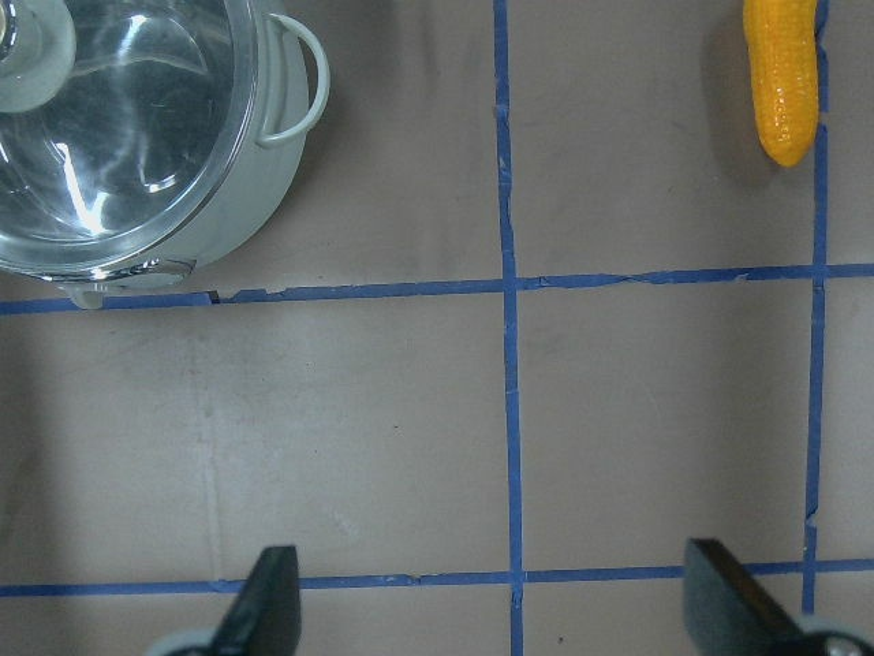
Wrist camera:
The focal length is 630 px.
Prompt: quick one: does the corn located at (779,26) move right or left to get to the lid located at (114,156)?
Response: left

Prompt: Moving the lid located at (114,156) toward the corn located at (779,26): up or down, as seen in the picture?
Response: up

